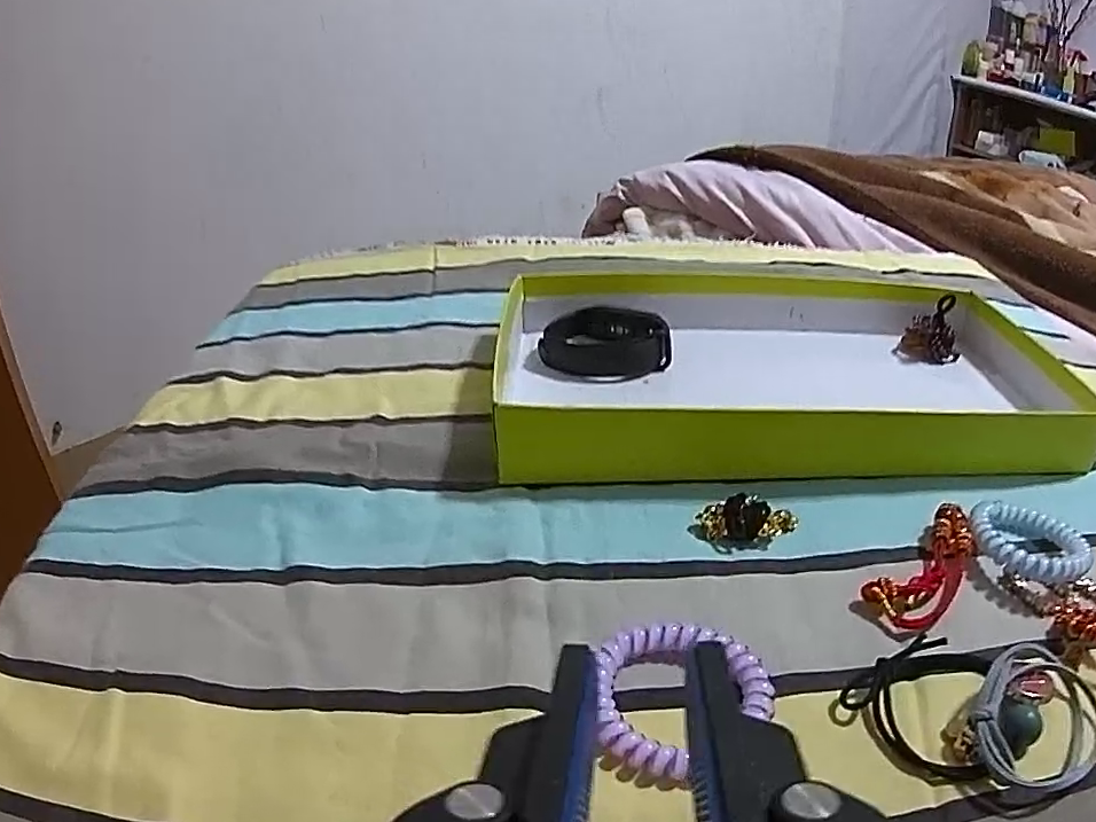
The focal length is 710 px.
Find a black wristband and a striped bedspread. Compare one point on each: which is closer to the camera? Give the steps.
Black wristband: pixel (619, 333), depth ≈ 36.1 cm
Striped bedspread: pixel (281, 617), depth ≈ 20.5 cm
Comparison: 20.5 < 36.1
Answer: striped bedspread
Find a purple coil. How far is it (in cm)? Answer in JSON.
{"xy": [650, 643], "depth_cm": 20.6}
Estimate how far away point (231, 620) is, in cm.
20.1
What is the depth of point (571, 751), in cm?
8.7
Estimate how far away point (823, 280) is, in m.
0.388
